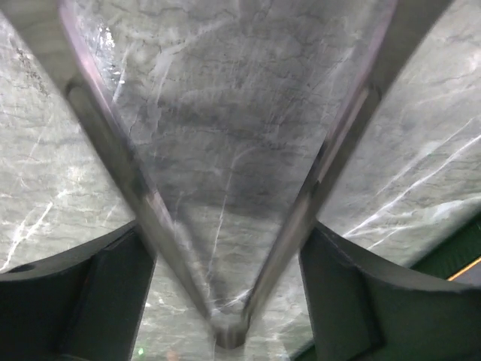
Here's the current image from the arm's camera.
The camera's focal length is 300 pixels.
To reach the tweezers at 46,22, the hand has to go left.
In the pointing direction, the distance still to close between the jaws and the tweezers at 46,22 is 0.6 in.
